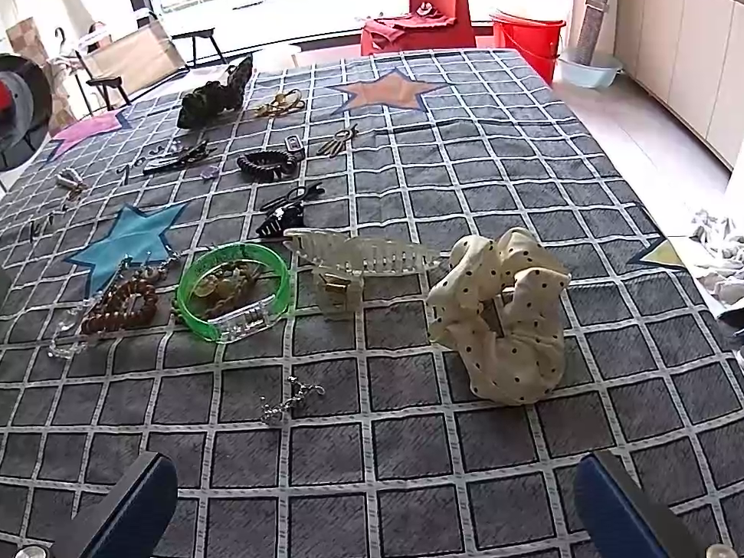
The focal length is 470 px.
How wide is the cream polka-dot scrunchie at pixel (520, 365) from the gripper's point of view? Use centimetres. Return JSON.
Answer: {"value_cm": 7.0}
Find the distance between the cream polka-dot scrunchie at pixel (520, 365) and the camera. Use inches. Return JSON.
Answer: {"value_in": 9.1}
